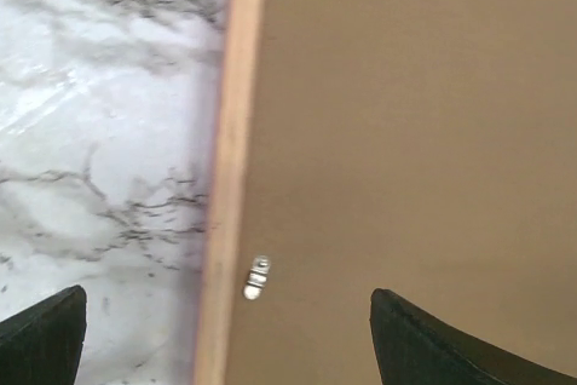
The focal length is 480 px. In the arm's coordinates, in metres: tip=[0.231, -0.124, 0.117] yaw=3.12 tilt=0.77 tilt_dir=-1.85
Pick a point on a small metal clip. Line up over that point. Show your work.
Small metal clip: at (258, 276)
Where the gripper would land: (189, 249)
Gap right in the image ≈ 0.034 m
Gap up in the image ≈ -0.013 m
Image right, in the arm's axes = (cos(yaw), sin(yaw)) = (cos(3.12), sin(3.12)) = (-1.000, 0.022)
Image up, in the arm's axes = (-sin(yaw), cos(yaw)) = (-0.022, -1.000)
Move = gap right × image right + gap up × image up = 0.034 × (-1.000, 0.022) + (-0.013) × (-0.022, -1.000) = (-0.034, 0.014) m
New position = tip + move = (0.231, -0.124) + (-0.034, 0.014) = (0.197, -0.110) m
Distance to move = √((-0.034)² + 0.014²) = 0.037 m
Lined up already (within 0.02 m)? 0.037 ≥ 0.02, so no
